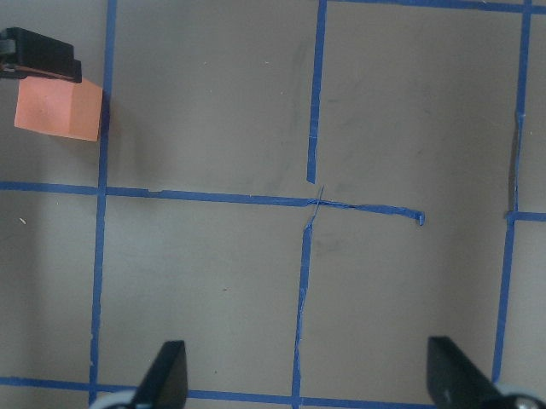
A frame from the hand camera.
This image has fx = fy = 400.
vertical aim offset for the orange block at column 54, row 106, gripper frame: up by 132 mm
required lateral move for the orange block at column 54, row 106: left
forward distance from the gripper tips along the approach axis to the orange block at column 54, row 106: 249 mm
